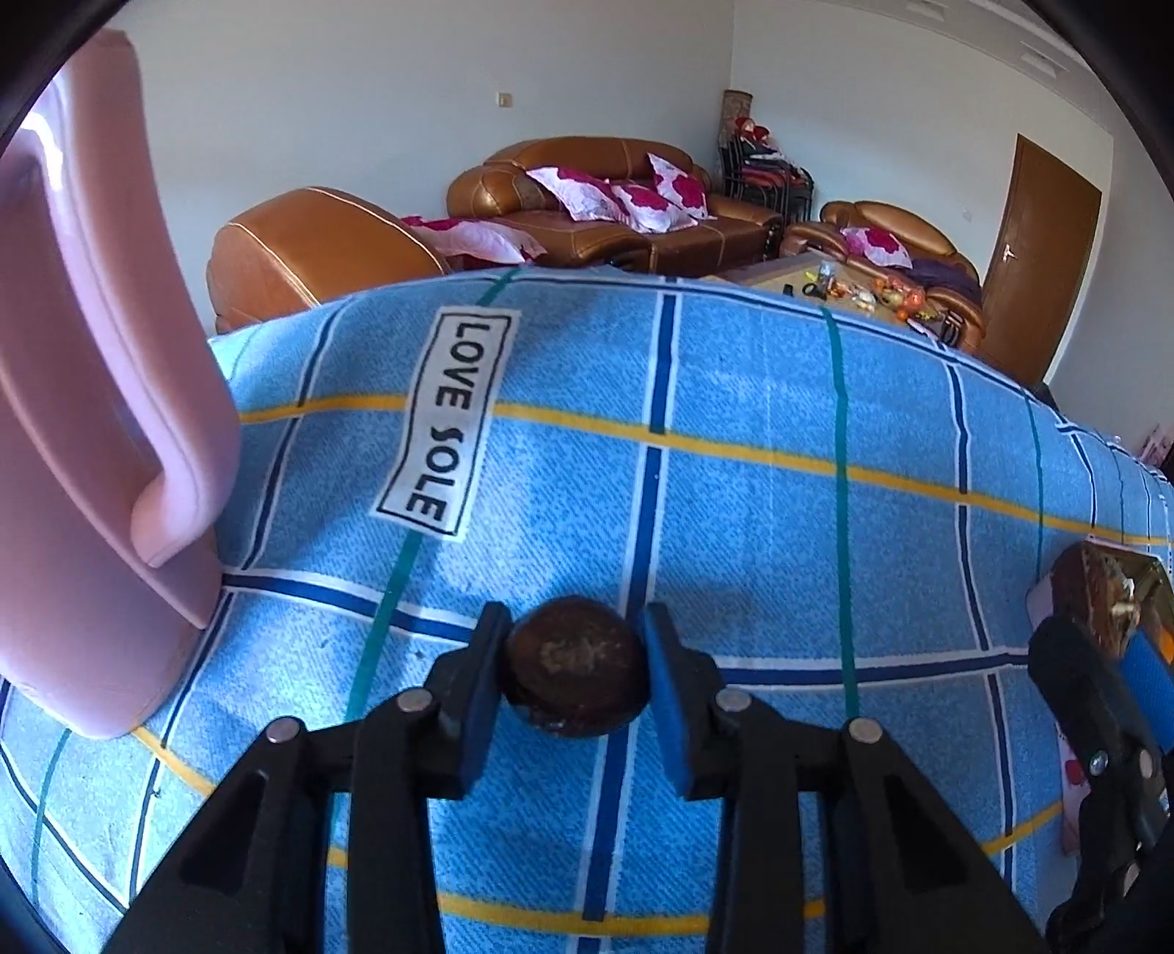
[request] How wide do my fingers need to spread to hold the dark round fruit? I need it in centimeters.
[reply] 3.3
